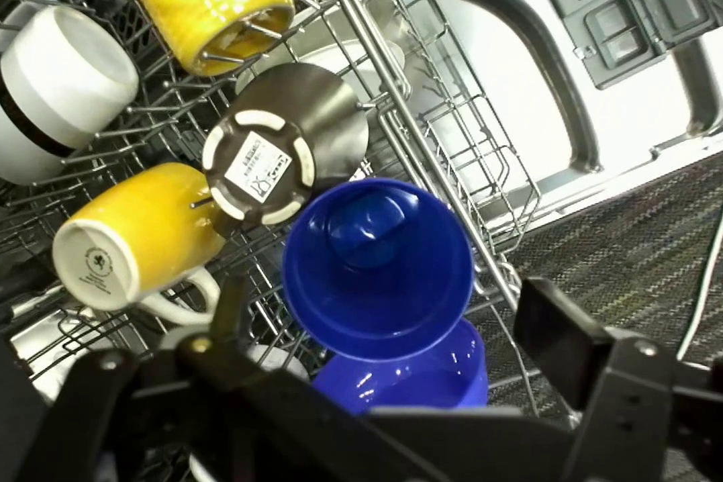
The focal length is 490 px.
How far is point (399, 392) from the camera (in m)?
0.328
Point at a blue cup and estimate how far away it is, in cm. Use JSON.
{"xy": [380, 289], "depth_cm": 33.3}
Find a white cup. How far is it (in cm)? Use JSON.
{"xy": [45, 94], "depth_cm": 32.6}
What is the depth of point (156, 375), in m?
0.110
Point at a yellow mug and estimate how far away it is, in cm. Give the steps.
Pixel: (153, 235)
Edge pixels: (63, 222), (219, 251)
Size in pixels = sqrt((219 - 63)**2 + (251 - 222)**2) = 159 px
Physical size ~ 10.3 cm
Depth = focal length * physical size / size in pixels = 490 * 10.3 / 159 = 31.7 cm
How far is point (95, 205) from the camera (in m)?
0.296
